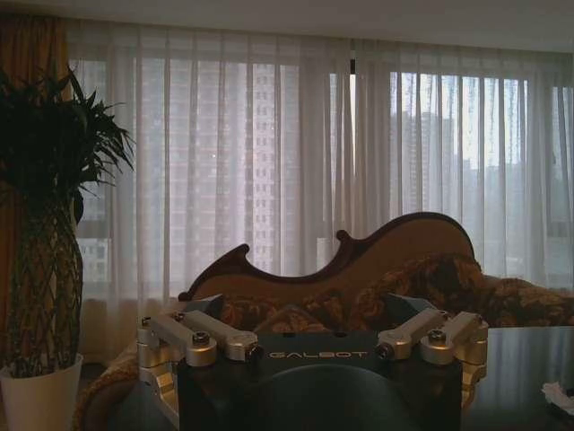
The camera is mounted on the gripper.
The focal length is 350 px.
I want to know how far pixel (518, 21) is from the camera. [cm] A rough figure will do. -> Roughly 216 cm
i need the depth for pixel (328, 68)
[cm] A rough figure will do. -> Roughly 264 cm
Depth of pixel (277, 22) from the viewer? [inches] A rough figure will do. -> Roughly 89 in
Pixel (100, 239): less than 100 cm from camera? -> No
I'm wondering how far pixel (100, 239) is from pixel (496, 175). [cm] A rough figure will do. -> Roughly 305 cm
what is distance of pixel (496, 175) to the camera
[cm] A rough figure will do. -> Roughly 282 cm
